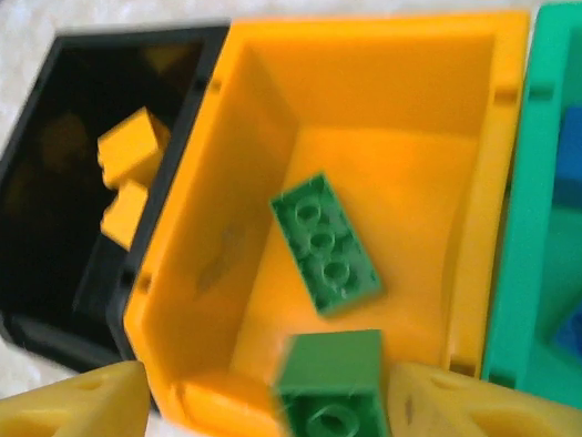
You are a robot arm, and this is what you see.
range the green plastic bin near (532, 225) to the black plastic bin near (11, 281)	25.0 centimetres
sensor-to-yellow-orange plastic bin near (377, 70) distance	18.7 centimetres
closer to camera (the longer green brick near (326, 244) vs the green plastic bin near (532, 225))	The green plastic bin
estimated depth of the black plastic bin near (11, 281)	23.2 centimetres
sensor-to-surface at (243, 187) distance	20.9 centimetres
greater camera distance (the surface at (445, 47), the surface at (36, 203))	The surface at (36, 203)
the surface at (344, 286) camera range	19.9 centimetres
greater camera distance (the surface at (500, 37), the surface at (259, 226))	The surface at (259, 226)
